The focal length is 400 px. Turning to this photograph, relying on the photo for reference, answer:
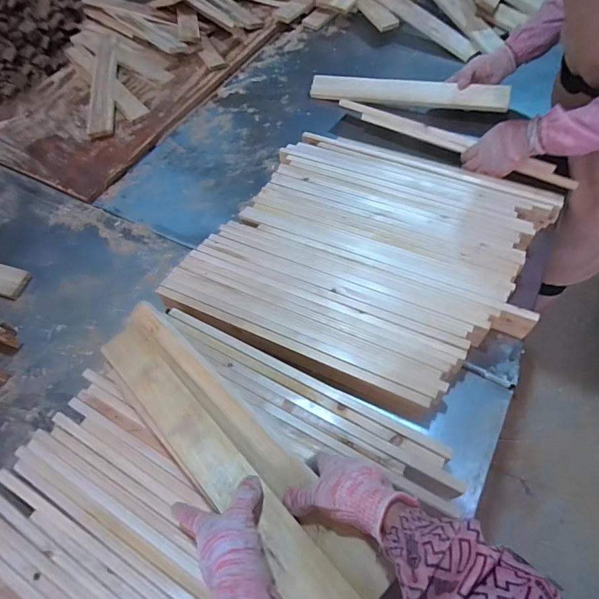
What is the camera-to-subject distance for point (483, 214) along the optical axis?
2.449 feet

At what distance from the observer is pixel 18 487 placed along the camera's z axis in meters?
0.564

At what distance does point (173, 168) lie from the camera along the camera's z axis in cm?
96.3

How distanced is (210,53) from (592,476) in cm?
164.4

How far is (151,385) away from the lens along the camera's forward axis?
55.4 centimetres

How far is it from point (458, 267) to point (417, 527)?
0.447 metres

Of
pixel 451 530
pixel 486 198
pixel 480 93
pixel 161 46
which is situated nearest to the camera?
pixel 451 530

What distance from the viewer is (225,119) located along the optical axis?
1.054m

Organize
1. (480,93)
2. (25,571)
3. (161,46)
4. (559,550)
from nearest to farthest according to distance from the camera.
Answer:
(25,571) → (480,93) → (559,550) → (161,46)

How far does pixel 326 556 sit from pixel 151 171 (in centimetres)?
87.0

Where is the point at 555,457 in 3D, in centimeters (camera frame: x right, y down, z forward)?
(74.3, 46.0, 116.1)

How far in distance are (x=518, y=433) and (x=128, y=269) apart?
1.155 m

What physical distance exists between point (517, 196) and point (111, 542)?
2.860ft

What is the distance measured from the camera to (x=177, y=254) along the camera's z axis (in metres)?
0.836

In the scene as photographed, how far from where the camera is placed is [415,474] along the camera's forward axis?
52.2 centimetres

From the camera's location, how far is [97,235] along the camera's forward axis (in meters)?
0.861

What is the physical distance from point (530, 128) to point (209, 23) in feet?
3.352

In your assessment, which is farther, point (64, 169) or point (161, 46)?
point (161, 46)

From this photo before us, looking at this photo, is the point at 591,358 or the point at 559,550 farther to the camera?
the point at 591,358

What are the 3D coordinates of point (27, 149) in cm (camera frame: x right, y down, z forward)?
(-69.3, -38.2, 102.2)

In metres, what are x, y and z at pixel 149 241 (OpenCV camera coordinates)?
(-0.316, -0.121, 0.844)

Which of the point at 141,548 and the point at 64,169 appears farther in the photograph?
the point at 64,169

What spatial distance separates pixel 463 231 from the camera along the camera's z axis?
0.729 metres
